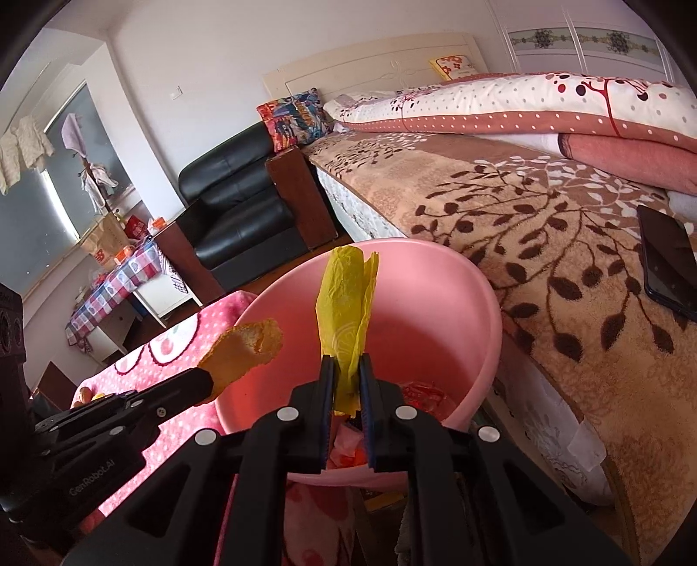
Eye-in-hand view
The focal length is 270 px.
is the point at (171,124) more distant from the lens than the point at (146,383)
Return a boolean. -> true
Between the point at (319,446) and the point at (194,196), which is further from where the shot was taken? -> the point at (194,196)
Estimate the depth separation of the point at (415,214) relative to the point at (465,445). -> 276 mm
